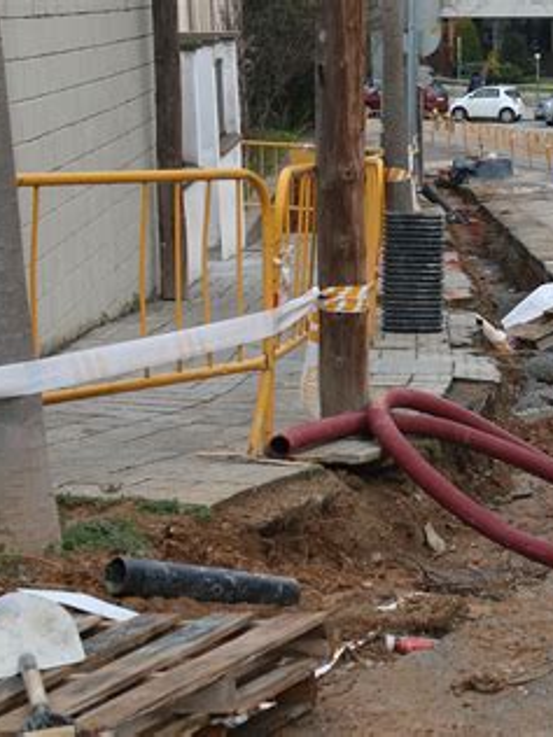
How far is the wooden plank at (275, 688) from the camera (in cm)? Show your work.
Endpoints: (235, 704), (314, 664)
Physical size: about 25.1 cm
Size in the image = sqrt((314 - 235)^2 + (704 - 664)^2) = 89 px
Focal length: about 1940 px
Depth = focal length * physical size / size in the image = 1940 * 25.1 / 89 = 547.1 cm
